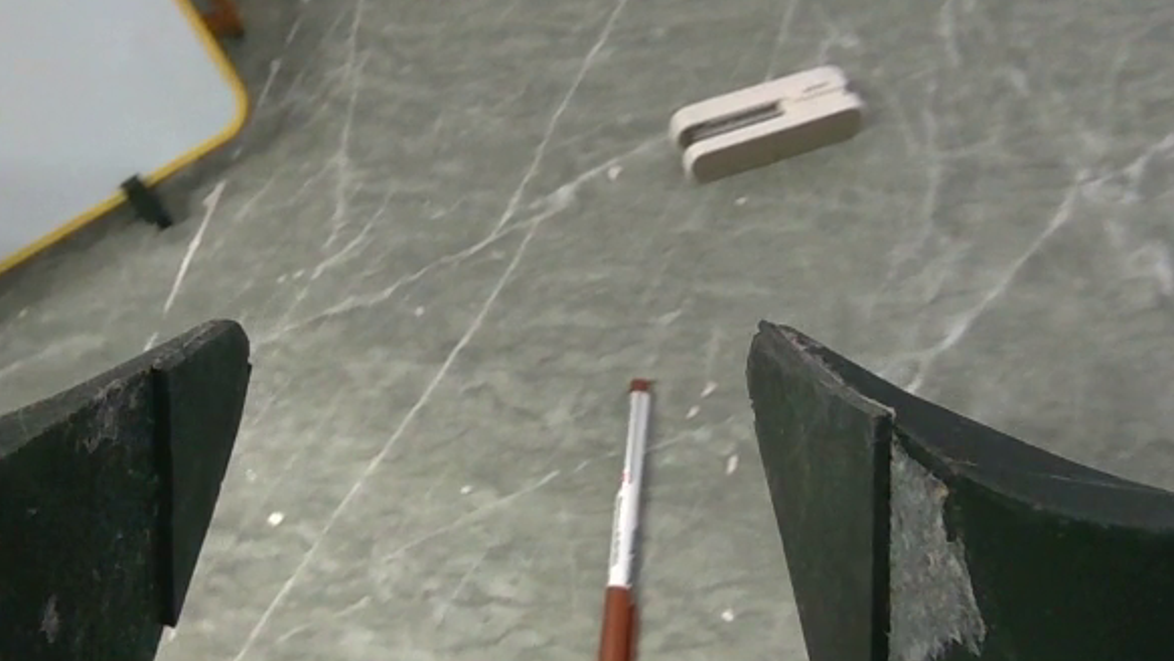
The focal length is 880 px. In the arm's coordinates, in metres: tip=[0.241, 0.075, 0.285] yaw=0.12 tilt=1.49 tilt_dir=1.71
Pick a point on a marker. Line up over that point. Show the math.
Marker: pixel (617, 647)
Spot straight below the gripper: (628, 648)
Gap right in the image: about -0.004 m
Gap up in the image: about 0.000 m
Image right, in the arm's axes = (cos(yaw), sin(yaw)) = (cos(0.12), sin(0.12)) = (0.993, 0.120)
Image up, in the arm's axes = (-sin(yaw), cos(yaw)) = (-0.120, 0.993)
Move = gap right * image right + gap up * image up = -0.004 * (0.993, 0.120) + 0.000 * (-0.120, 0.993) = (-0.004, 0.000) m
Target = tip + move = (0.241, 0.075) + (-0.004, 0.000) = (0.237, 0.075) m
Length of the move = sqrt((-0.004)^2 + 0.000^2) = 0.004 m
Lined up to begin with (within 0.02 m)? 0.004 < 0.02, so yes
